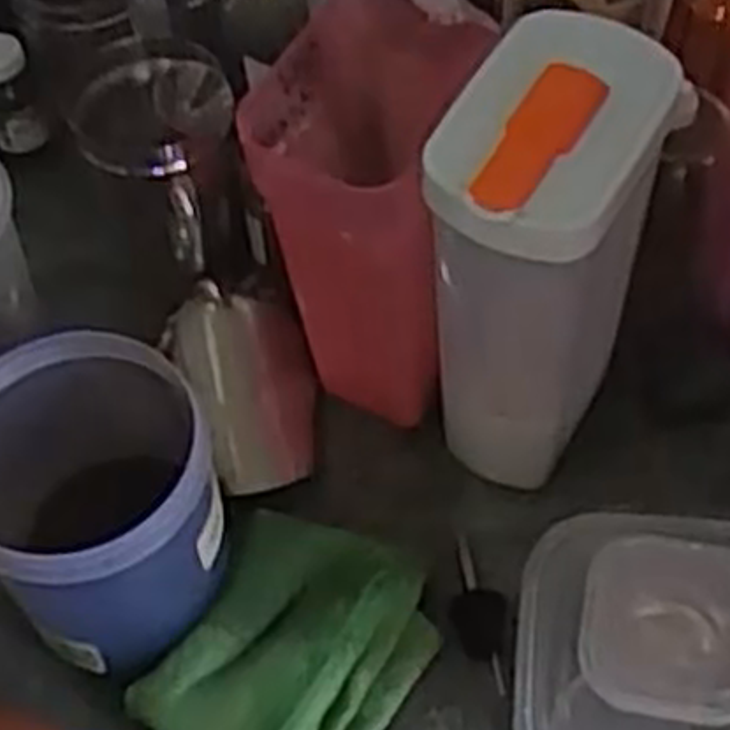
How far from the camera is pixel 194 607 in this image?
68.0 centimetres

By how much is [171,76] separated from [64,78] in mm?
115

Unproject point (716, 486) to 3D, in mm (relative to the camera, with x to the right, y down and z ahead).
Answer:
(188, 65, 727)

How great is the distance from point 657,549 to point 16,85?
47.6 cm

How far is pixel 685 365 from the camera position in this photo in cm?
76.2

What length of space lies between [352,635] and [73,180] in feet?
1.178

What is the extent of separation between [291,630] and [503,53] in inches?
11.51

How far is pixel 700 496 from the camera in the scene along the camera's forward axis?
0.727 m

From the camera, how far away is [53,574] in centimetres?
58.4

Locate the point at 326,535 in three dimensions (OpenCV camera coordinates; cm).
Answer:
(-1.9, 8.7, 71.2)

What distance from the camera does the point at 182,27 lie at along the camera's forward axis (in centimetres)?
76.0

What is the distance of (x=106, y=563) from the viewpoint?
584 millimetres

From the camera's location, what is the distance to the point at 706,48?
714mm

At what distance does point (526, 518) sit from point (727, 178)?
0.689 feet

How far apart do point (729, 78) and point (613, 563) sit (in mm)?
281

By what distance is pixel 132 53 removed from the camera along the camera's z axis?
753 millimetres

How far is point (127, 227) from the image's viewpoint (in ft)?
2.700

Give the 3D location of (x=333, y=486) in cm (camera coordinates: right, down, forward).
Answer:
(-1.6, 6.5, 74.5)
